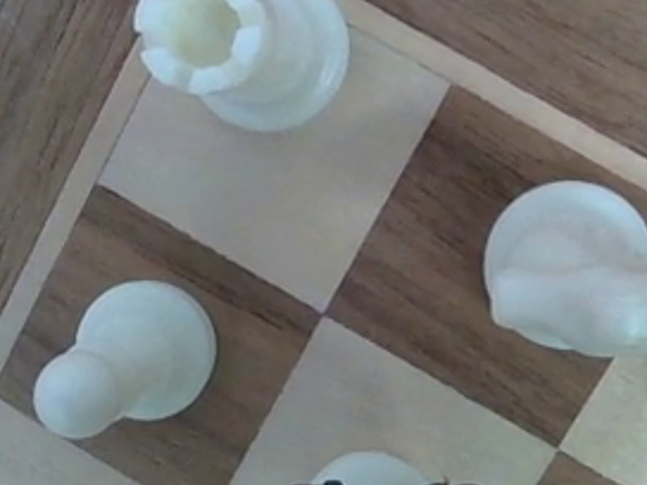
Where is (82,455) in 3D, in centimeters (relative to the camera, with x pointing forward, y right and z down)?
(11.4, -2.9, 2.5)

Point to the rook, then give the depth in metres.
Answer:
(234,43), 0.077 metres

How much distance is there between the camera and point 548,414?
0.103m

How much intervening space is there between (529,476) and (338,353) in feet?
0.084

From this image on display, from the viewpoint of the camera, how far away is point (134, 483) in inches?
4.48

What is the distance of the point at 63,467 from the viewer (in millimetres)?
115

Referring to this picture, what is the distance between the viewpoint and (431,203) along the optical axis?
103 mm

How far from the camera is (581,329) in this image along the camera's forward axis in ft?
0.242

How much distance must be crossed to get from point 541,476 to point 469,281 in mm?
24

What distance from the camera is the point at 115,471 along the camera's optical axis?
114 mm

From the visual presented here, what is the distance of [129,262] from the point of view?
11.0 centimetres

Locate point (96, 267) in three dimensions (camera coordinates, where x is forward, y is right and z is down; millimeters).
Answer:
(111, -26, 3)

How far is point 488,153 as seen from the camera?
101 millimetres

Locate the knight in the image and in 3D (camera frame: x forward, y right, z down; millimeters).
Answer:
[586, 272], at (76, 22, 2)

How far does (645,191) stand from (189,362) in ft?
0.174

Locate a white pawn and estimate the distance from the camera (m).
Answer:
(381, 479), 0.100 m

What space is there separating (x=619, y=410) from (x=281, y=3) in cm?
5.7
